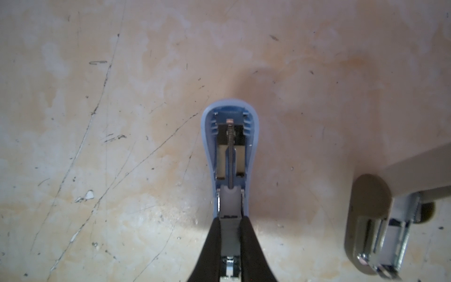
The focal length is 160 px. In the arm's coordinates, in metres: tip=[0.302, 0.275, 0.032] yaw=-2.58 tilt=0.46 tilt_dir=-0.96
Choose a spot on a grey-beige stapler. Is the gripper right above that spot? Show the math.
Grey-beige stapler: pixel (370, 220)
Going straight down, the gripper lands at: (227, 210)
Error right in the image ≈ 0.092 m
Error up in the image ≈ 0.001 m
Image right, in the arm's axes = (cos(yaw), sin(yaw)) = (cos(-2.58), sin(-2.58)) = (-0.846, -0.533)
Image up, in the arm's axes = (-sin(yaw), cos(yaw)) = (0.533, -0.846)
Move = error right × image right + error up × image up = 0.092 × (-0.846, -0.533) + 0.001 × (0.533, -0.846) = (-0.077, -0.050) m
New position = tip + move = (0.302, 0.275) + (-0.077, -0.050) = (0.225, 0.225) m
Distance to move = √((-0.077)² + (-0.050)²) = 0.092 m
Lined up (within 0.02 m)? 0.092 ≥ 0.02, so no
